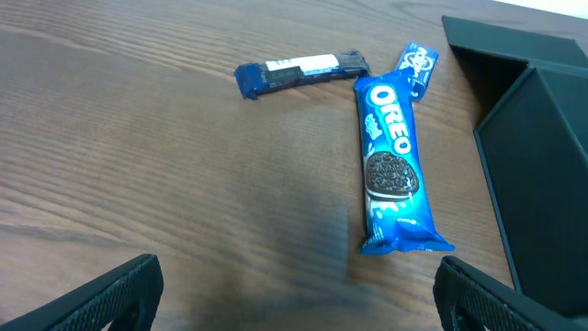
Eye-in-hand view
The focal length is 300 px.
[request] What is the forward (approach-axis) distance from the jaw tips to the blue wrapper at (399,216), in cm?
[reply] That'd be 8.7 centimetres.
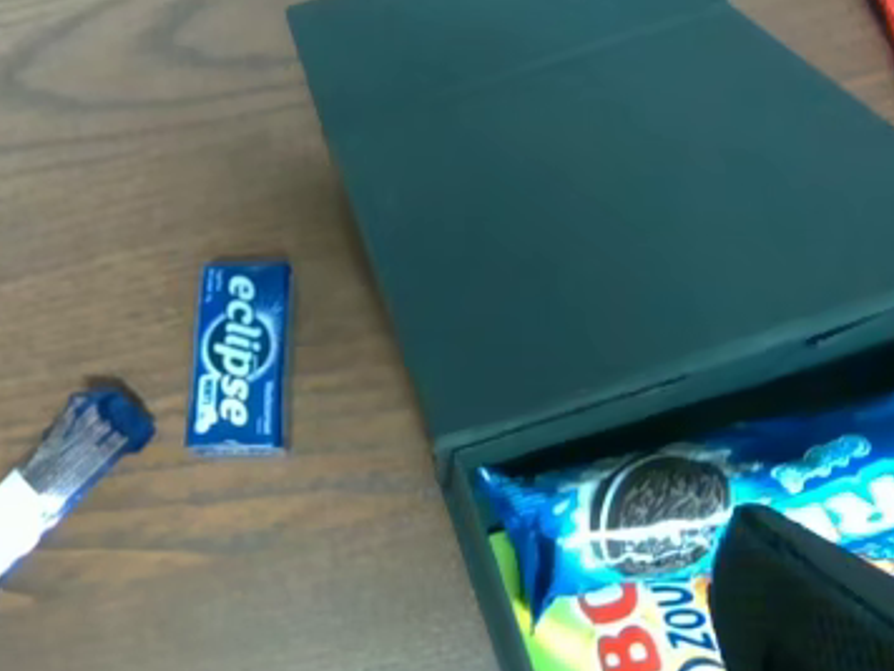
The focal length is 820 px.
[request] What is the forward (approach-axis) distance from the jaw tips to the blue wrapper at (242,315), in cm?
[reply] That'd be 21.9 centimetres.
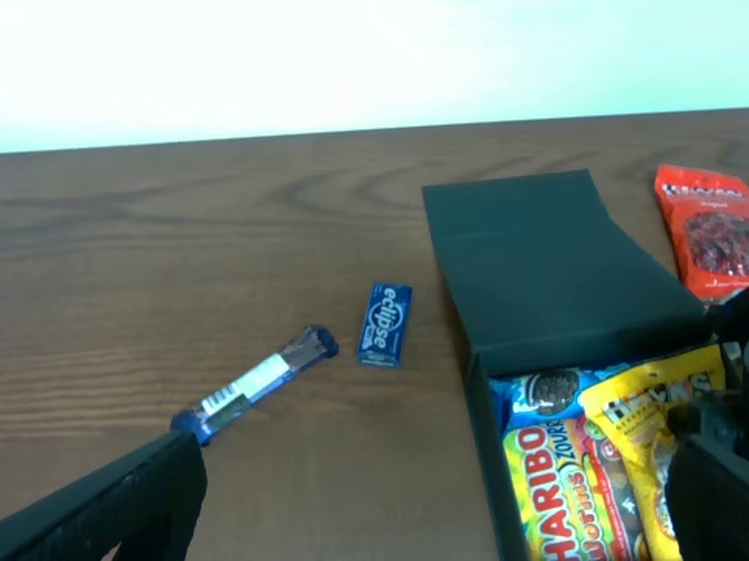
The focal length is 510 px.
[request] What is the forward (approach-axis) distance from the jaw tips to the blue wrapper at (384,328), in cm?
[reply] That'd be 32.2 centimetres.
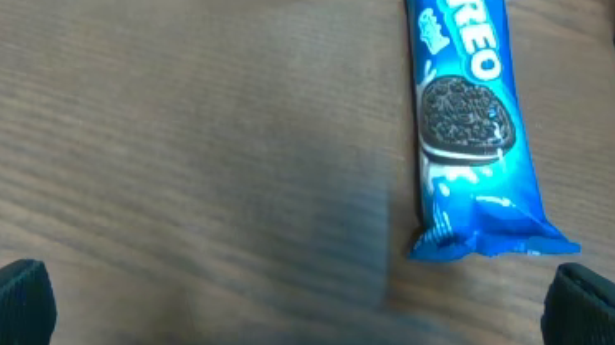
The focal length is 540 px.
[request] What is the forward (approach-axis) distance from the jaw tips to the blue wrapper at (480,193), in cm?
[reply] That'd be 8.7 centimetres.
